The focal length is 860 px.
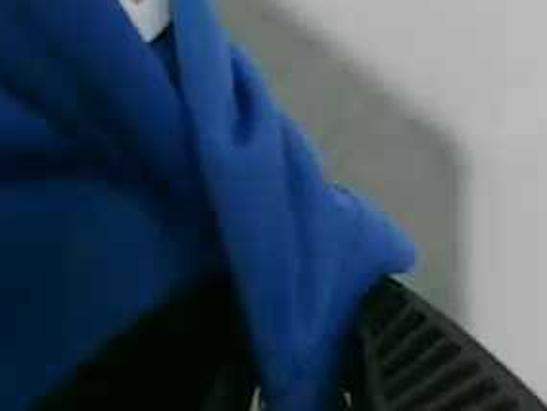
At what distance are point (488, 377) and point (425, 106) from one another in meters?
0.666

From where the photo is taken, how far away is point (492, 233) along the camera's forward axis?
710 mm

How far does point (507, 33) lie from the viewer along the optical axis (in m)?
0.680

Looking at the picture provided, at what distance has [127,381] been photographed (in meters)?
0.105

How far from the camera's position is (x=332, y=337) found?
0.403 ft

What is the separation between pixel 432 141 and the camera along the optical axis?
746 millimetres

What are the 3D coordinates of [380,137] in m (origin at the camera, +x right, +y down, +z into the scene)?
(0.086, -0.054, 0.691)

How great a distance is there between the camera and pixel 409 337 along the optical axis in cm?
11.2

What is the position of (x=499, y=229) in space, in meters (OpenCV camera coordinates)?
(0.186, 0.021, 0.703)

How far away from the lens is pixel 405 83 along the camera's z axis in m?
0.733

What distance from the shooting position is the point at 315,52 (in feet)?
2.185

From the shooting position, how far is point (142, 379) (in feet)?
0.345

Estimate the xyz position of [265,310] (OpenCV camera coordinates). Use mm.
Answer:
(-1, 14, 116)
